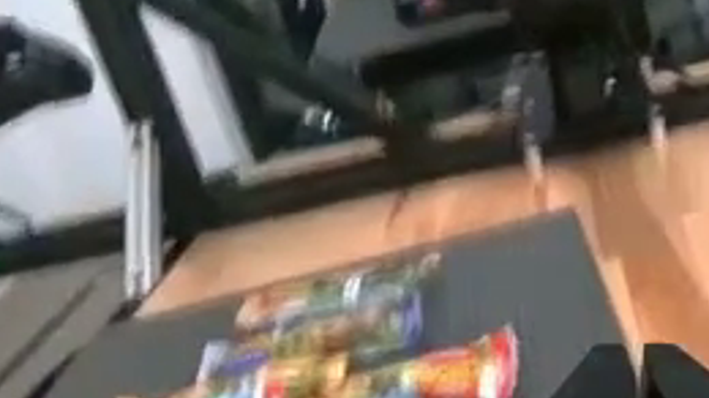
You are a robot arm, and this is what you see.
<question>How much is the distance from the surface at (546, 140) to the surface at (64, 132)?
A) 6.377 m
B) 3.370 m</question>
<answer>B)</answer>
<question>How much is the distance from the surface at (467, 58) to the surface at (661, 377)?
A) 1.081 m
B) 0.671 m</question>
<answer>A)</answer>
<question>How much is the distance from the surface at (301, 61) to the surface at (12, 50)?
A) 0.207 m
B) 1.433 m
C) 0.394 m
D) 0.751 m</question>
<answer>C)</answer>
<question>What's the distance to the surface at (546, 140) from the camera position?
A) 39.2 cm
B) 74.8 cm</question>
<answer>B)</answer>
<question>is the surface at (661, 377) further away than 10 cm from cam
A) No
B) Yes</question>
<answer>A)</answer>
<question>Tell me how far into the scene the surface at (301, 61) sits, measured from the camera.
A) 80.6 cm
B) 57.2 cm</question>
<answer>A)</answer>
